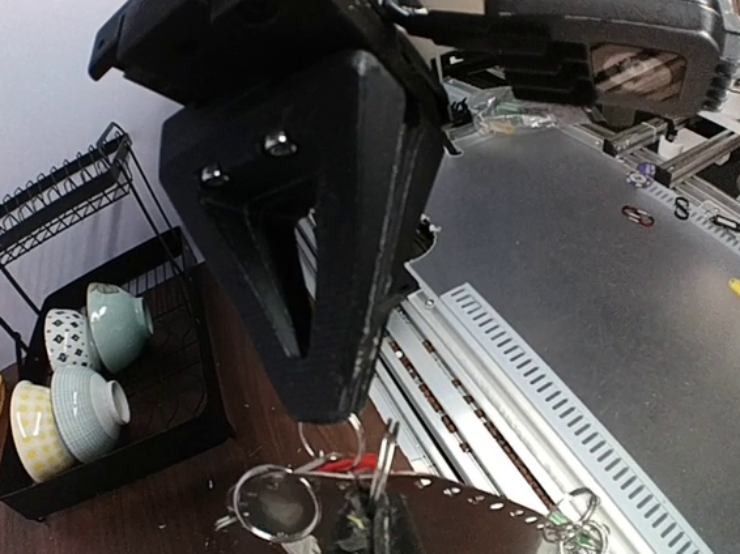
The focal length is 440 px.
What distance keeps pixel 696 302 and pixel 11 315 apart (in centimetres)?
99.3

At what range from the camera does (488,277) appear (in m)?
0.51

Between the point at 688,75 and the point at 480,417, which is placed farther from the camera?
the point at 480,417

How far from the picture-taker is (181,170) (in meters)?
0.10

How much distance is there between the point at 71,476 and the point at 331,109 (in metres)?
0.44

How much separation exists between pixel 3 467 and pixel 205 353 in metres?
0.28

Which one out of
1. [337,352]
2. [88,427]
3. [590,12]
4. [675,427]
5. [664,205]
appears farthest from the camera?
[664,205]

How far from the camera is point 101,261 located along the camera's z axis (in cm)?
63.5

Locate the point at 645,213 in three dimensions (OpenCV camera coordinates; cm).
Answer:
(38.2, -8.9, 52.7)

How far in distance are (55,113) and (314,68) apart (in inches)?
24.23

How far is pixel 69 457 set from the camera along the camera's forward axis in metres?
0.36

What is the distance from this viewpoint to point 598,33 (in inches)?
2.61

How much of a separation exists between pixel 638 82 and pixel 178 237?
2.257 ft

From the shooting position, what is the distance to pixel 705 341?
1.208 ft

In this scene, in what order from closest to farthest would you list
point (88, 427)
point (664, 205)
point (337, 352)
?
point (337, 352)
point (88, 427)
point (664, 205)

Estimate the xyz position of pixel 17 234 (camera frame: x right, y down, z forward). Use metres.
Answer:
(-0.377, -0.047, 0.366)

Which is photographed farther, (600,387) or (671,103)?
(600,387)

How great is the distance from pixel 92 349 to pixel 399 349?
370 mm

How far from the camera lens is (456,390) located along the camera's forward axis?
1.346ft

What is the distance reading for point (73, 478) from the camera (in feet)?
1.09

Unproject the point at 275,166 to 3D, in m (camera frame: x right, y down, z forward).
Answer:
(-0.021, -0.025, 0.095)

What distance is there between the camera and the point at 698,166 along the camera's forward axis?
0.58 m

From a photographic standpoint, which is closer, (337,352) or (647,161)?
(337,352)
